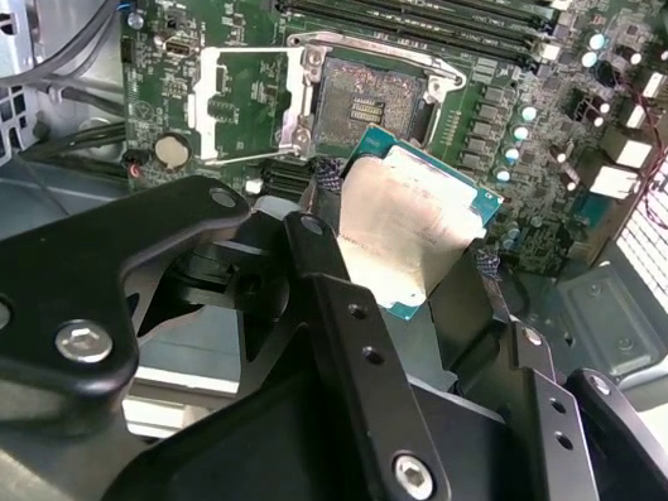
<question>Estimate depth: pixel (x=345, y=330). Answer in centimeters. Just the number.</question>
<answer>8.1</answer>
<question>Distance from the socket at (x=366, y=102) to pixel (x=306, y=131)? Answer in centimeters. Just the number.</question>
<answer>4.0</answer>
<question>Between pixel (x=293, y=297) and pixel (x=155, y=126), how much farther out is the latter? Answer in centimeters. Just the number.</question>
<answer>21.8</answer>
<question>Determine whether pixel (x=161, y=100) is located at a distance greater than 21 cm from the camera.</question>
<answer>yes</answer>
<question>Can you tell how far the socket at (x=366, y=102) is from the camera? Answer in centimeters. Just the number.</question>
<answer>29.5</answer>
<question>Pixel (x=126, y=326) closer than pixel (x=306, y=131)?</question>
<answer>yes</answer>
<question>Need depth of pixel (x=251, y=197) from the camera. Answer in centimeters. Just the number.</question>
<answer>33.1</answer>
